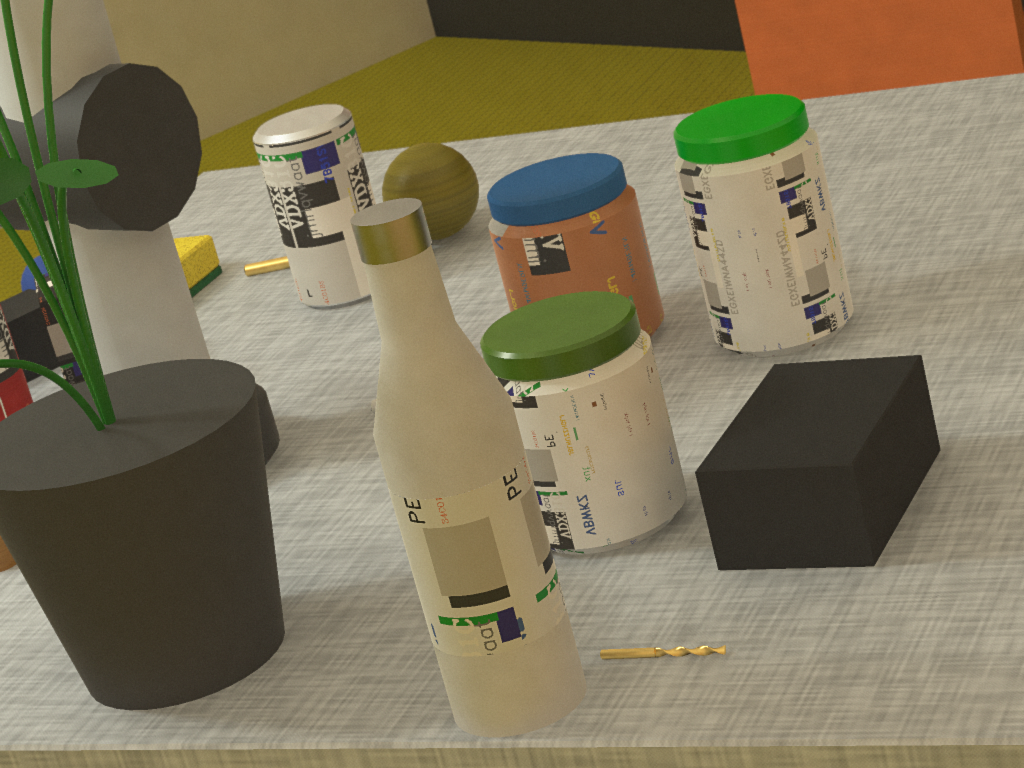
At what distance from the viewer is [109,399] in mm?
1201

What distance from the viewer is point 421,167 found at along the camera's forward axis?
173.3 centimetres

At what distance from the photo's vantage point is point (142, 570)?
1166 millimetres

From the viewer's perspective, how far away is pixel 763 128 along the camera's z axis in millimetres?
1377

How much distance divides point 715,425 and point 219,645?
30.7 cm

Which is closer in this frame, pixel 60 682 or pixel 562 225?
pixel 60 682

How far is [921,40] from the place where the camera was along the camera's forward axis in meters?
3.981

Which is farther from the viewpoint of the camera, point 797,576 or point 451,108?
point 451,108

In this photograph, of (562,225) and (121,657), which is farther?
(562,225)

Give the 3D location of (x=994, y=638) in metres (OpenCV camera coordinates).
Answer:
(0.202, 0.107, 1.076)

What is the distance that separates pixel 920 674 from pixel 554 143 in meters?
0.918

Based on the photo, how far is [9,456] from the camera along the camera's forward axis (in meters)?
1.195

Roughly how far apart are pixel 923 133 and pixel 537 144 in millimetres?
327

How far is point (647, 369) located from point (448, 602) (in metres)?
0.202

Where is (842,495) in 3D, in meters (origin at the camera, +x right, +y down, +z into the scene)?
(0.148, 0.050, 1.152)

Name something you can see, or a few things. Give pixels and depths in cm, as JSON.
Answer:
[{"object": "jar", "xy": [762, 225], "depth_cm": 138.9}]

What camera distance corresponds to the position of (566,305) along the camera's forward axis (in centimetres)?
125.8

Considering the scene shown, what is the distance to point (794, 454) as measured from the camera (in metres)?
1.167
